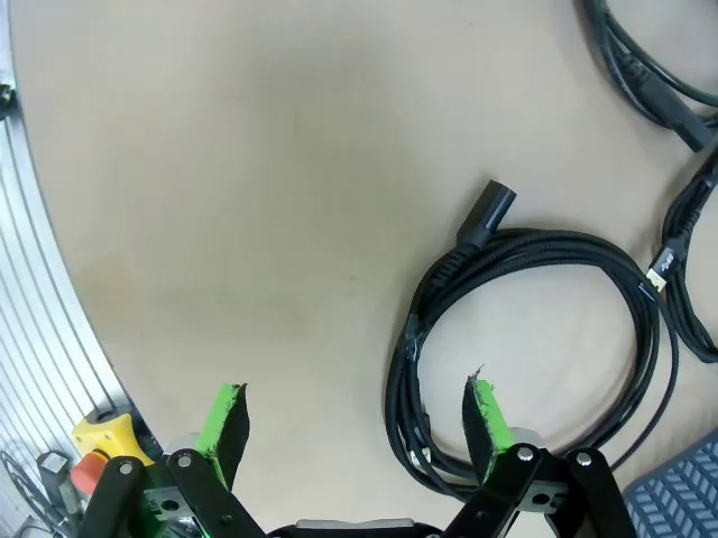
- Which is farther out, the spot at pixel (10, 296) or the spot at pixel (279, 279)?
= spot at pixel (10, 296)
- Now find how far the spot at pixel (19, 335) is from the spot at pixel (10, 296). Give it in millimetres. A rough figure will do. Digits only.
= 51
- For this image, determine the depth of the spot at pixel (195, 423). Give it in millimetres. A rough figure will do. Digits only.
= 224
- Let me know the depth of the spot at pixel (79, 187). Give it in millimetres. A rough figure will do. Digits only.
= 187
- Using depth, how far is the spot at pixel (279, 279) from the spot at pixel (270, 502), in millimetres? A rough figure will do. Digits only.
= 157
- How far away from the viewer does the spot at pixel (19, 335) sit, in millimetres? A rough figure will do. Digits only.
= 372
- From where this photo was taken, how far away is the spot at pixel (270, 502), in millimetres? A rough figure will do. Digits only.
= 240
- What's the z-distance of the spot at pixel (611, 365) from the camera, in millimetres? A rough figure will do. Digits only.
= 210
